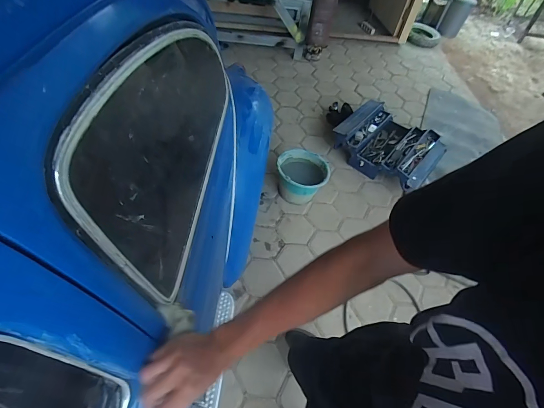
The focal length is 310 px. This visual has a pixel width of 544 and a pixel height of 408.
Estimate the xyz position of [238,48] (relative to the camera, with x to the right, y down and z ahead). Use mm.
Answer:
(-288, -1319, 2653)

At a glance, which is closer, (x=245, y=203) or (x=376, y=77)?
(x=245, y=203)

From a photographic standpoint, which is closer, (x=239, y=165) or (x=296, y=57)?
(x=239, y=165)

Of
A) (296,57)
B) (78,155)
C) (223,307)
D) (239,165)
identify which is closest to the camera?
(78,155)

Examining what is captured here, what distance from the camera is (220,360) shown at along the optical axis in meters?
0.425

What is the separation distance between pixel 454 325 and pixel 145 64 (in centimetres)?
47.1

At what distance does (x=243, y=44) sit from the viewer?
265.7cm

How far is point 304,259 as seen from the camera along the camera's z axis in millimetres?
1626

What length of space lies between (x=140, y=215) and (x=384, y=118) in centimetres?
208.4

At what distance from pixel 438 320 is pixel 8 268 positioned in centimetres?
35.4

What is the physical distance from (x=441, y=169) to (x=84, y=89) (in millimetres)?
2116

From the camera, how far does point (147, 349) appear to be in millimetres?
402

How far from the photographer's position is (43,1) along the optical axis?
278 mm

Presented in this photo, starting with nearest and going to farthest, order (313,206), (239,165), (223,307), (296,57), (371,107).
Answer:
(239,165) < (223,307) < (313,206) < (371,107) < (296,57)

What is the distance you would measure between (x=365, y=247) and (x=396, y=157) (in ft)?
5.619

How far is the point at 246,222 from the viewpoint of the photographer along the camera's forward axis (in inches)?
50.67

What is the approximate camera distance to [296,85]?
253.6 centimetres

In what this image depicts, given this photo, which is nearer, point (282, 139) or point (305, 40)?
point (282, 139)

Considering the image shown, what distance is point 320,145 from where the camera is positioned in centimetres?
216.4

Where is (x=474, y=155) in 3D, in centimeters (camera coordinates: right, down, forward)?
(135.4, -32.7, 215.2)

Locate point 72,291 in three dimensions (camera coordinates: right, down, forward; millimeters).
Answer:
(-175, 76, 270)

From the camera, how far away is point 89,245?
0.313 m

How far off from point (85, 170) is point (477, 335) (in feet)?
1.250
